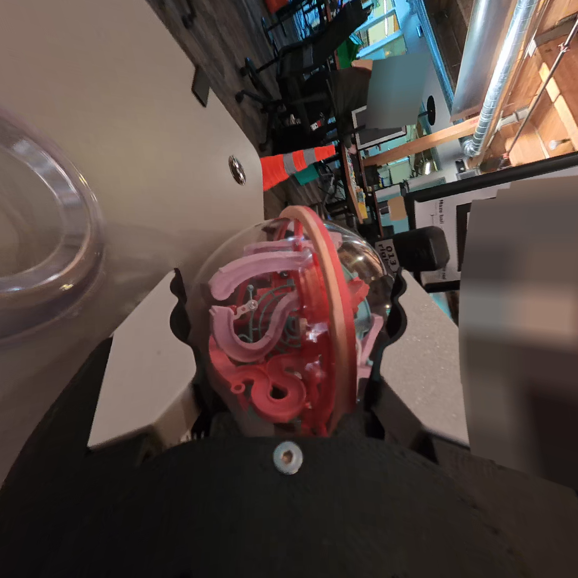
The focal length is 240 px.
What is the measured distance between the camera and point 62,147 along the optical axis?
0.14m

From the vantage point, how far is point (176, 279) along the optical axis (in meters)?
0.12

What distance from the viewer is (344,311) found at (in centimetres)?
10.3

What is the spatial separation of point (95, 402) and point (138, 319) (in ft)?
0.11

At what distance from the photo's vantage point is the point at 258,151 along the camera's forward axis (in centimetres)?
212.6

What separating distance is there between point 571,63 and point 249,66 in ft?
12.70

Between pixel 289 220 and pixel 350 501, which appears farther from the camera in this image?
pixel 289 220

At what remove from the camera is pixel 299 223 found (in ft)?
0.43

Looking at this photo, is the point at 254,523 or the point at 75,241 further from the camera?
the point at 75,241

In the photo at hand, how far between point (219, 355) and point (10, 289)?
0.09 metres

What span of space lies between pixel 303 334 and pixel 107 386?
3.07 inches

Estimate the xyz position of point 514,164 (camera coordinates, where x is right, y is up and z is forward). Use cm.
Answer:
(374.7, 207.3, 403.8)

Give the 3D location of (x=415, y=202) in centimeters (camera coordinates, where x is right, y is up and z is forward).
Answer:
(26.5, 18.1, 50.8)

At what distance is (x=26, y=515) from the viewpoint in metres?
0.04

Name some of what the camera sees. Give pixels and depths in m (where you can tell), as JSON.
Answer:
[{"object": "pale desk", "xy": [131, 131], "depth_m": 0.177}, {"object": "maze ball", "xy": [281, 328], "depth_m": 0.123}, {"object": "clear ring", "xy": [47, 231]}]

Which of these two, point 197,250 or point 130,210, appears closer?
point 130,210

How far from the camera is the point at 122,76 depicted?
0.18 m

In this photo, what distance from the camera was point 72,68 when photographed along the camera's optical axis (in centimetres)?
14.7
